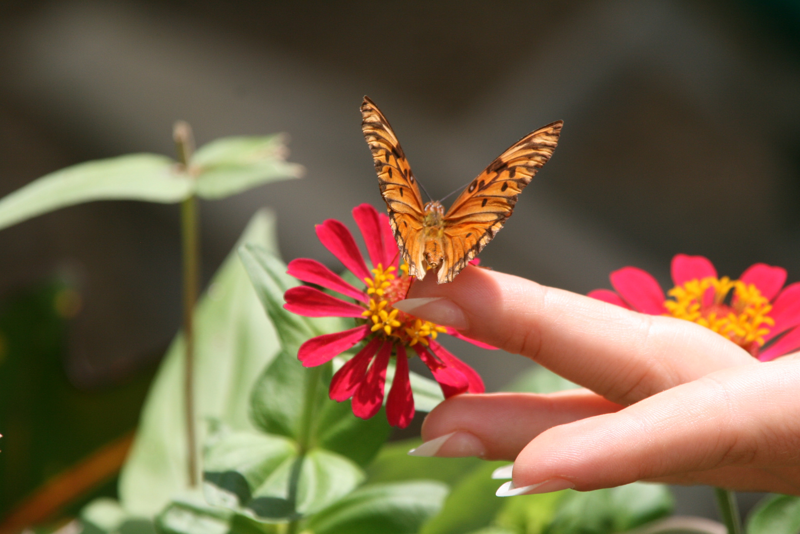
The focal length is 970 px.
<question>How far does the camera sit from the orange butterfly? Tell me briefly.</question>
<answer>Looks like 7 inches.</answer>
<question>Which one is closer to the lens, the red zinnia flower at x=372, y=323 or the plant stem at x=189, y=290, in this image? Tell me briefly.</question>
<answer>Looks like the red zinnia flower.</answer>
